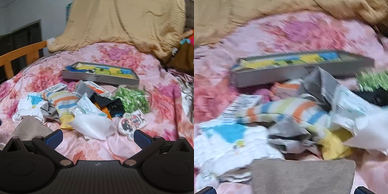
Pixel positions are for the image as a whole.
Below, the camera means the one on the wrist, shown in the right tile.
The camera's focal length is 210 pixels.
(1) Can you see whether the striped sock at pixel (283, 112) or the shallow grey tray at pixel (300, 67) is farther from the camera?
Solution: The more distant is the shallow grey tray.
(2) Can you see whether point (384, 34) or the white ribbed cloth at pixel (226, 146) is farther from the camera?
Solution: The more distant is point (384, 34).
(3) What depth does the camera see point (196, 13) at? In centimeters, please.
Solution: About 95.0 centimeters.
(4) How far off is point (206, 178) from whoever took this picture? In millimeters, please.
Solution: It's roughly 213 millimeters from the lens.
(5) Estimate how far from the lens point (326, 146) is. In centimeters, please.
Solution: 26.0 centimeters from the camera.
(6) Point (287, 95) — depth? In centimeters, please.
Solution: I'd estimate 42.1 centimeters.
